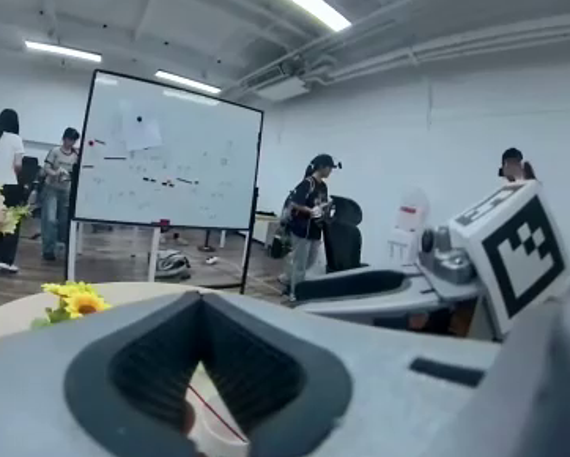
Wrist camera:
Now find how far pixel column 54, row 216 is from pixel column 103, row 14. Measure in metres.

approximately 3.00 metres

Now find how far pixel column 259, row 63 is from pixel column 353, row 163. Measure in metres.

approximately 2.48 metres

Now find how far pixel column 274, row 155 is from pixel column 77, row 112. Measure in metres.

approximately 3.82 metres

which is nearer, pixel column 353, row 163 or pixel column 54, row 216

pixel column 54, row 216

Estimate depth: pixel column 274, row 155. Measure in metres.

approximately 4.26 metres

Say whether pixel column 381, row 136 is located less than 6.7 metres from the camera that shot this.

yes

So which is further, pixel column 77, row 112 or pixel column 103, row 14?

pixel column 77, row 112

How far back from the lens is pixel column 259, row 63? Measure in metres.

approximately 3.68 metres

